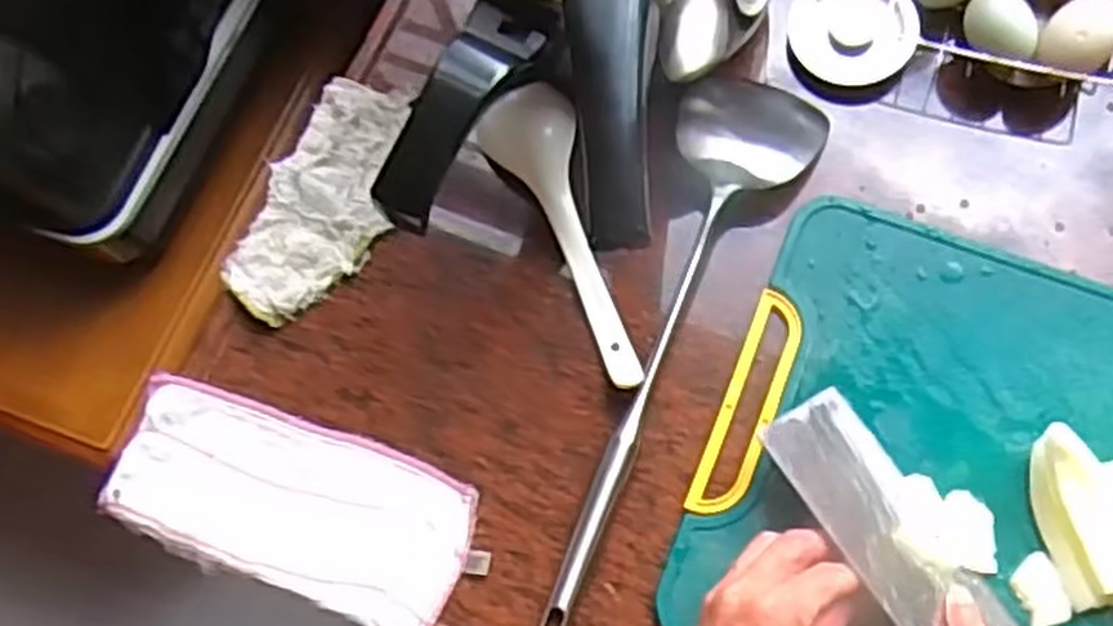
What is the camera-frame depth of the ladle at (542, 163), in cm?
62.2
